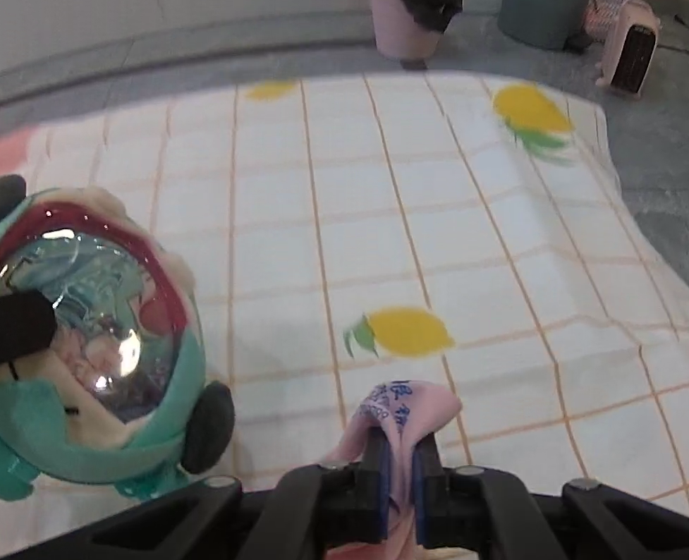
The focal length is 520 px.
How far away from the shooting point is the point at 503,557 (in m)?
0.062

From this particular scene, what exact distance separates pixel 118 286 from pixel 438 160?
9.24 inches

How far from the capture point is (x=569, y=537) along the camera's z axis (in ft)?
0.242

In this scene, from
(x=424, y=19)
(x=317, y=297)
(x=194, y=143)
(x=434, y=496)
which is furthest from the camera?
(x=424, y=19)

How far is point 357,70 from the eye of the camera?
3.941ft

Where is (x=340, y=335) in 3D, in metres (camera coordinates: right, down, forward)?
(-0.002, 0.026, 0.254)

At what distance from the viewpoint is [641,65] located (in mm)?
1089

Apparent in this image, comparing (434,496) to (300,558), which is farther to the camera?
(434,496)

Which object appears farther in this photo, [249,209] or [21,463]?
[249,209]

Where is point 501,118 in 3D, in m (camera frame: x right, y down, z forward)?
(0.113, -0.122, 0.368)

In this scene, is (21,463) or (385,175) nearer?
(21,463)

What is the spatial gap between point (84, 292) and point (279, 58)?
1.229 m

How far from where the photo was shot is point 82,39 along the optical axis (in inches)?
52.13

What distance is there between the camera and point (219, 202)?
0.312 m

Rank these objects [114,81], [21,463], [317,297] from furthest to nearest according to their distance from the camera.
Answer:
[114,81], [317,297], [21,463]

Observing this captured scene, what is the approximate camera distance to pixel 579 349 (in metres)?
0.236

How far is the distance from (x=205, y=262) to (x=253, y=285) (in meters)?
0.034

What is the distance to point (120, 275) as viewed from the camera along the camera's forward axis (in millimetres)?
158

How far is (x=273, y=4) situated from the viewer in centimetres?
136.1

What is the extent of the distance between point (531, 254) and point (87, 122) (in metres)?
0.333

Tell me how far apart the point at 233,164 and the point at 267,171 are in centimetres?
2.4

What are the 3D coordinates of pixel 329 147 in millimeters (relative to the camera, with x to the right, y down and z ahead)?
(-11, -88, 342)

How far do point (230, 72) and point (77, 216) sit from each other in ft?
3.858
